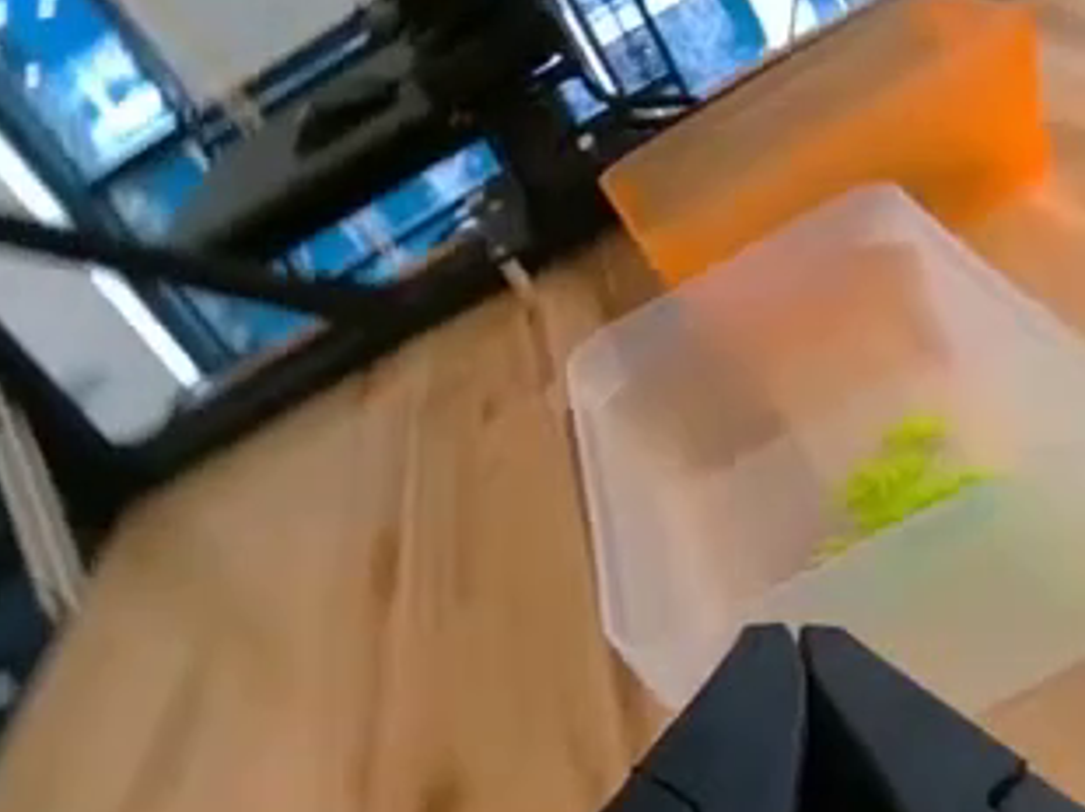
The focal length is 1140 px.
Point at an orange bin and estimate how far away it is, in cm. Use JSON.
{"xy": [901, 99], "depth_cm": 44.7}
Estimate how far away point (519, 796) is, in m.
0.335
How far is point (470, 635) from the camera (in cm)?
41.8
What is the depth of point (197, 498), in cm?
69.3
